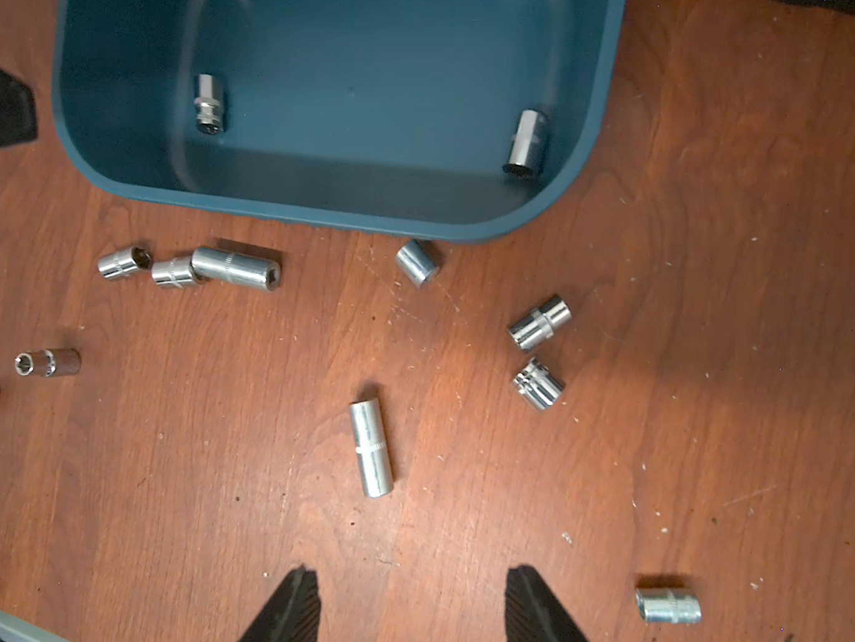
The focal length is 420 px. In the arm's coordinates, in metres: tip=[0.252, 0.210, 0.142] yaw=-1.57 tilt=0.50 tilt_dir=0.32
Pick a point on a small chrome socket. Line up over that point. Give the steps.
Small chrome socket: pixel (49, 363)
Going straight down, the gripper lands at: (463, 460)
Offset right in the picture ≈ -0.248 m
Offset up in the picture ≈ 0.046 m
Picture right, in the arm's axes = (cos(yaw), sin(yaw)) = (cos(-1.57), sin(-1.57)) = (0.001, -1.000)
Picture up, in the arm's axes = (-sin(yaw), cos(yaw)) = (1.000, 0.001)
Move = offset right · picture right + offset up · picture up = -0.248 · (0.001, -1.000) + 0.046 · (1.000, 0.001) = (0.046, 0.248) m
Goal = tip + move = (0.252, 0.210) + (0.046, 0.248) = (0.298, 0.458) m
Distance to move = √(0.046² + 0.248²) = 0.252 m
Lined up before the move (within 0.02 m)? 0.252 ≥ 0.02, so no
